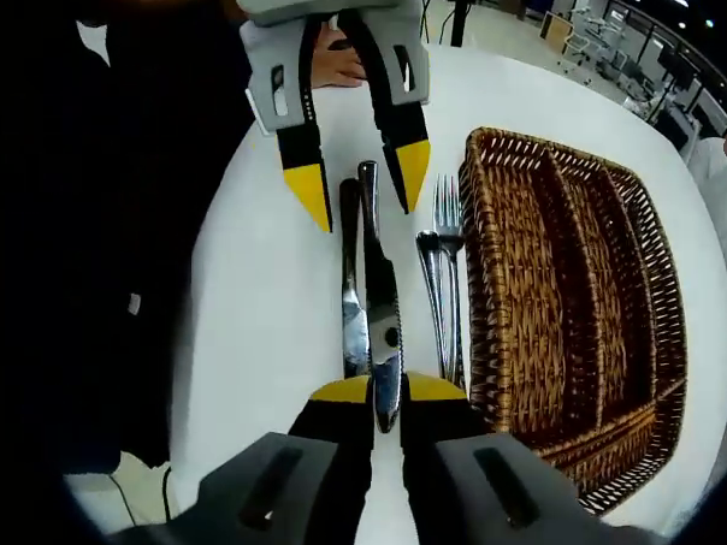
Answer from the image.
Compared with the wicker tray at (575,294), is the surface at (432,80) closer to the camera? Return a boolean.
false
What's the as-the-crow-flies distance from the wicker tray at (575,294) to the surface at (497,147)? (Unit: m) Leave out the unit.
0.148
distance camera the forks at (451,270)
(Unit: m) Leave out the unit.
0.187
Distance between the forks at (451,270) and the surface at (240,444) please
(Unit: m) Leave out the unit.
0.224
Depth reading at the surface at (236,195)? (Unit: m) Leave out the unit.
0.239
